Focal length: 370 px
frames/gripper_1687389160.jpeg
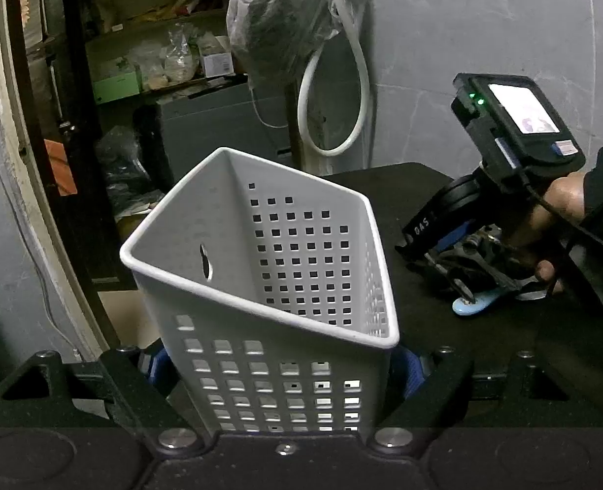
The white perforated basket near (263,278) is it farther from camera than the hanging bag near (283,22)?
no

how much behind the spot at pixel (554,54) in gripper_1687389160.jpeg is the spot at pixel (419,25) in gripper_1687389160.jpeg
22.7 cm

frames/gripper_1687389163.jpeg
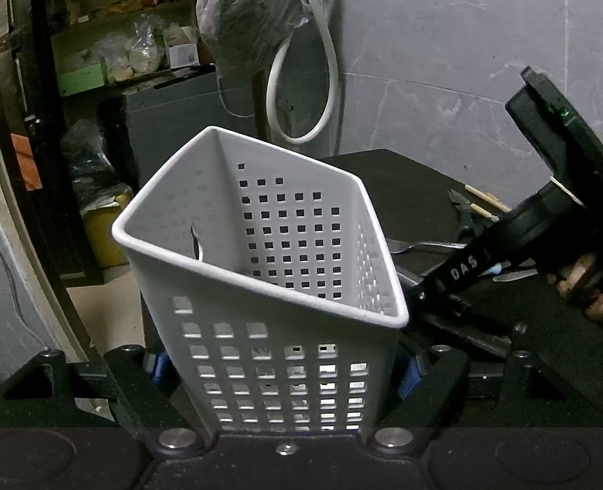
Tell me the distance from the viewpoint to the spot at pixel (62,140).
146.2 cm

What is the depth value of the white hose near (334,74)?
73.9 cm

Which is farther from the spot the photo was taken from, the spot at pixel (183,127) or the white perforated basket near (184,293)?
the spot at pixel (183,127)

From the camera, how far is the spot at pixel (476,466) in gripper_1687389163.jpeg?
4.8 cm

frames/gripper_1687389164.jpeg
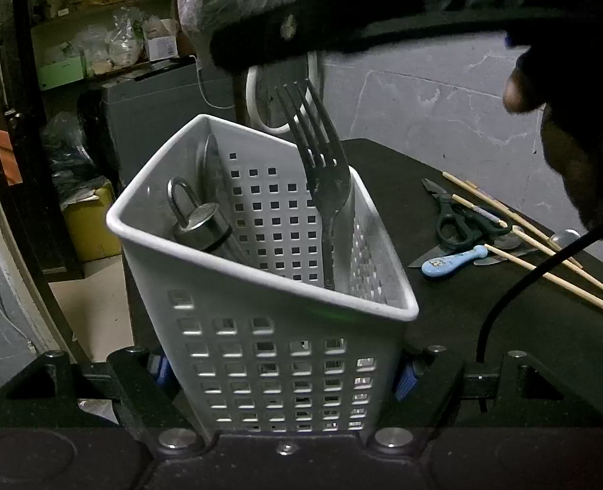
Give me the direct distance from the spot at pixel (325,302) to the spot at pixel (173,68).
119.8 cm

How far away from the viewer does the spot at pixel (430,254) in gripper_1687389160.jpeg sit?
36.3 cm

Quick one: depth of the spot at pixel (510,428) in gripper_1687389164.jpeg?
5.7 cm

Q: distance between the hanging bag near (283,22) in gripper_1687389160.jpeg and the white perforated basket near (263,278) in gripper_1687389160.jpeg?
56.7 cm

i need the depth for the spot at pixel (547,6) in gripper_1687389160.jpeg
30.2 cm

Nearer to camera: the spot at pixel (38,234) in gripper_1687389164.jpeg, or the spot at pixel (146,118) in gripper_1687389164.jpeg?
the spot at pixel (146,118) in gripper_1687389164.jpeg

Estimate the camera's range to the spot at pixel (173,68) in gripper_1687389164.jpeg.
104.5 cm

